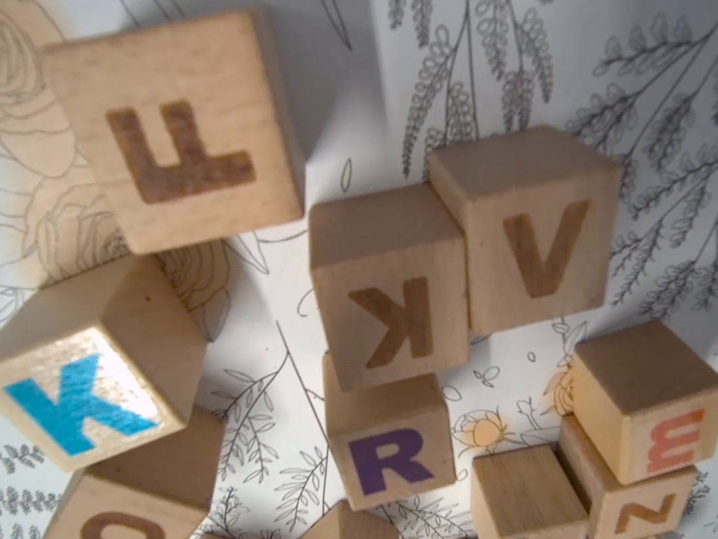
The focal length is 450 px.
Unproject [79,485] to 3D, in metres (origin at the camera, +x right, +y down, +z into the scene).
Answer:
(-0.063, 0.046, 0.101)

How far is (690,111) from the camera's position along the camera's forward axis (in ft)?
0.36

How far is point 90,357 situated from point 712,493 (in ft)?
0.80

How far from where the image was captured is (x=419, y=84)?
0.329 feet

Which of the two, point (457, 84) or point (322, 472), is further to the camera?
point (322, 472)

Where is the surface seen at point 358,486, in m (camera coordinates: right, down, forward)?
(0.000, 0.053, 0.113)

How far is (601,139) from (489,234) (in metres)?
0.05

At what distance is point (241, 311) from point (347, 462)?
46 millimetres

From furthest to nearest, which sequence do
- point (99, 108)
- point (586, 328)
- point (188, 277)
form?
point (586, 328), point (188, 277), point (99, 108)

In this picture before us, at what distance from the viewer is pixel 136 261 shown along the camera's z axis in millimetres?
105

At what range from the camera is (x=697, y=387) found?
0.12 metres

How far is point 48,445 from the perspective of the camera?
96 mm

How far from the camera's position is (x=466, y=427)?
0.493 ft

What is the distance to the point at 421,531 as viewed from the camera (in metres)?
0.17

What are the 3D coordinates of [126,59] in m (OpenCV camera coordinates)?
(-0.032, -0.027, 0.066)

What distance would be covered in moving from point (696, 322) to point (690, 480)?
0.05m

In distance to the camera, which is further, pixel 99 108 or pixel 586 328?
pixel 586 328

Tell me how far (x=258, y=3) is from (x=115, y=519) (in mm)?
113

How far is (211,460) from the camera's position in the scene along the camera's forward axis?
122mm

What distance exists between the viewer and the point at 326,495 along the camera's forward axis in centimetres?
15.8

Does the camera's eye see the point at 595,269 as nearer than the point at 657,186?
Yes

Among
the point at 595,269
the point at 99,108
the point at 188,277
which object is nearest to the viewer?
the point at 99,108

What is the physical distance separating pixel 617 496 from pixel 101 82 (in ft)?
0.51
